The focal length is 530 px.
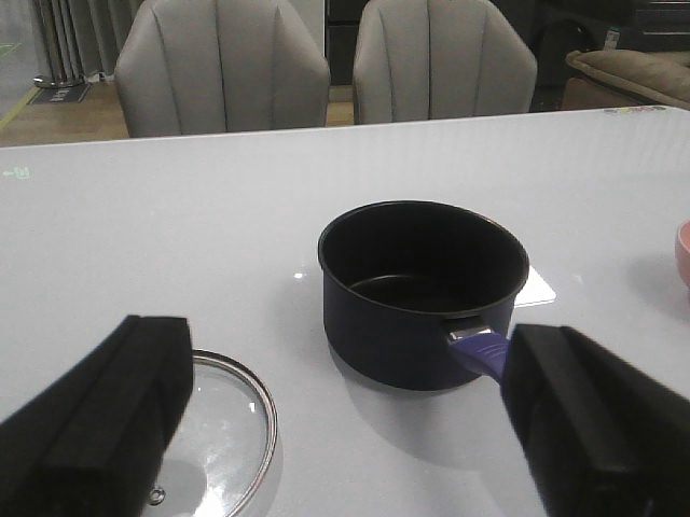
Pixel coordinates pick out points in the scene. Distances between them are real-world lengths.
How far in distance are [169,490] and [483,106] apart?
1.247 m

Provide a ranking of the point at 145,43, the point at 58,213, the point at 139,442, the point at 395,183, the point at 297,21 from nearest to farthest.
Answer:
the point at 139,442
the point at 58,213
the point at 395,183
the point at 145,43
the point at 297,21

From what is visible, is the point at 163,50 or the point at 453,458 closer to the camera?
the point at 453,458

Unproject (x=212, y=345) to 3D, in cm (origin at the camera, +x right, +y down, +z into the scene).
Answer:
(-11.4, 9.5, 45.4)

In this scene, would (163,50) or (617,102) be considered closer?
(163,50)

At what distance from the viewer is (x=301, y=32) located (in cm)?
125.0

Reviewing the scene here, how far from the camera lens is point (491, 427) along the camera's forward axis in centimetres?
38.6

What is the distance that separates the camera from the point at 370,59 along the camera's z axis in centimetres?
124.8

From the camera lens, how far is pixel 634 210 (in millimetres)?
680

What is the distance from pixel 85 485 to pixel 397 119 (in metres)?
1.354

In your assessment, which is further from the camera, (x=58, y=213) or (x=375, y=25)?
(x=375, y=25)

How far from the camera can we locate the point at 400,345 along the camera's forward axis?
15.05 inches

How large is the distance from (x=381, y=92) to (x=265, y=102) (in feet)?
0.931

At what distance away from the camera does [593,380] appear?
0.086m

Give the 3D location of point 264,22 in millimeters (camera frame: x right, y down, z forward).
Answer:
(-191, -500, 1251)

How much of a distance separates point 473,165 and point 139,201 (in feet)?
1.554

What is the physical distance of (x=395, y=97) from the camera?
1348 millimetres

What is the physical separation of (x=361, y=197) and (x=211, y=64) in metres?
0.753

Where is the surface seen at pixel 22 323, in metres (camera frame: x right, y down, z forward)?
(-0.288, 0.079, 0.474)

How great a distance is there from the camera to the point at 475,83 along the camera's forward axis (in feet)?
4.505

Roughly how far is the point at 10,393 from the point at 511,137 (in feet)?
2.571

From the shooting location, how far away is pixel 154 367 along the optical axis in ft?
0.288

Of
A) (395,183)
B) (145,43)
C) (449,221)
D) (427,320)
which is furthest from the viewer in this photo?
(145,43)
